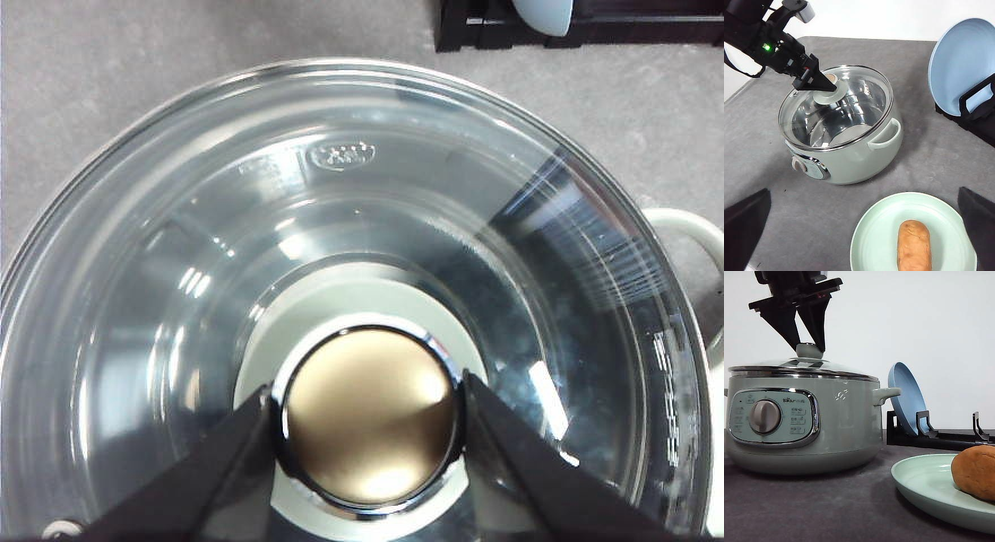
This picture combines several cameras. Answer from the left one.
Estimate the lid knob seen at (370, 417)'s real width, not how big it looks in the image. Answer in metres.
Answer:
0.040 metres
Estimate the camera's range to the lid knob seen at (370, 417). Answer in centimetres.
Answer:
11.2 centimetres
